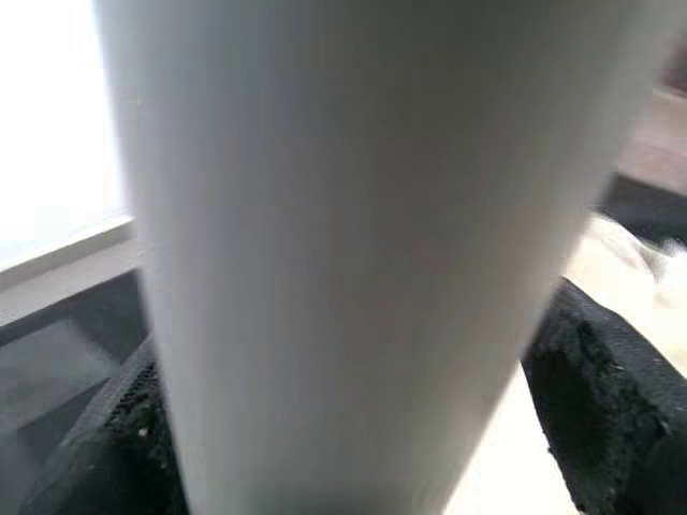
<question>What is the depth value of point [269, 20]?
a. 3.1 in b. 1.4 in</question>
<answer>b. 1.4 in</answer>
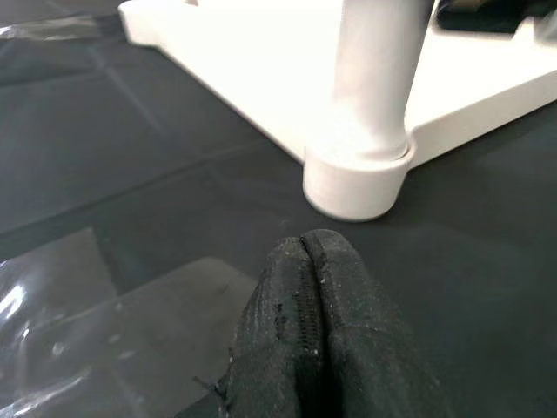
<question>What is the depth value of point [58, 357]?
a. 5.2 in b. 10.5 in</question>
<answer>a. 5.2 in</answer>
